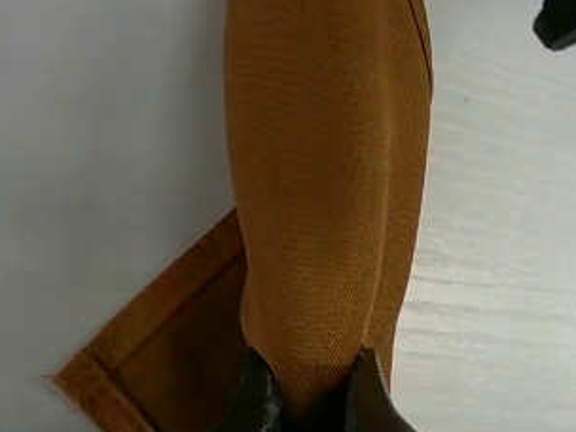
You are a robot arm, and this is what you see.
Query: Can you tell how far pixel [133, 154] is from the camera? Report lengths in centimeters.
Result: 15.9
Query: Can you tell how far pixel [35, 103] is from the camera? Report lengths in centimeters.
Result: 15.6
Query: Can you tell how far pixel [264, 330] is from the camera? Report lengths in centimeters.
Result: 13.1
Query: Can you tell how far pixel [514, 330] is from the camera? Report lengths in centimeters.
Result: 17.8
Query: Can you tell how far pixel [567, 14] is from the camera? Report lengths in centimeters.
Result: 13.7
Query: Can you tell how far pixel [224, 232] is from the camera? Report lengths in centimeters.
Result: 16.1
